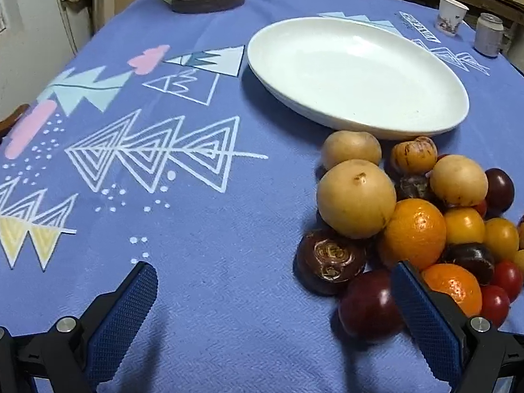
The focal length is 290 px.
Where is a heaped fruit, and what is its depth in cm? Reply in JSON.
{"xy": [356, 195], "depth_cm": 14.9}
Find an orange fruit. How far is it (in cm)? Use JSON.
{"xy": [447, 278], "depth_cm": 13.0}
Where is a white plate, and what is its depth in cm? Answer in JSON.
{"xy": [345, 73], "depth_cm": 32.5}
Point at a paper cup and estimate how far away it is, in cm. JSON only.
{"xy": [452, 12], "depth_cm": 47.5}
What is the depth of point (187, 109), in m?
0.273
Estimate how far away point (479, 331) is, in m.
0.060
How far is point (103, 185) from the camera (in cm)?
20.7
